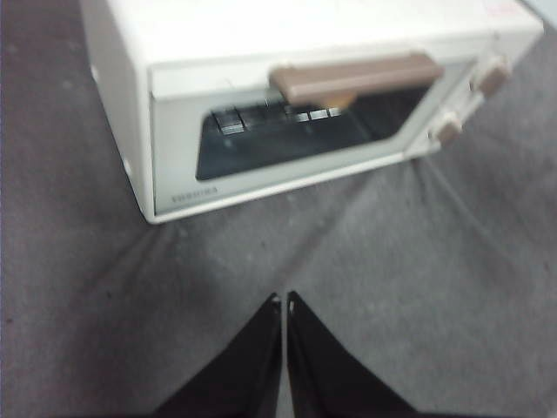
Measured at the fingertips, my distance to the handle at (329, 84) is 16.2 centimeters.
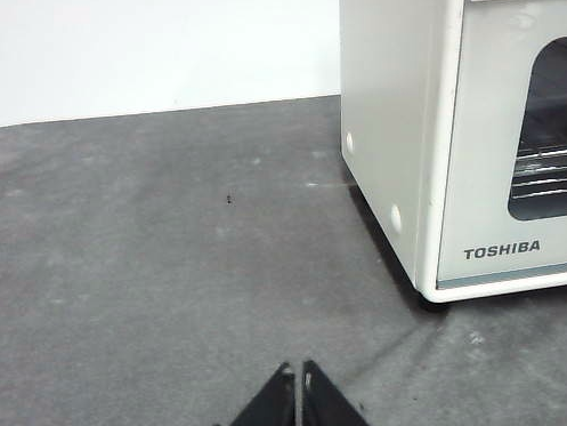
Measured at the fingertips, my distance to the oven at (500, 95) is 15.7 centimeters.
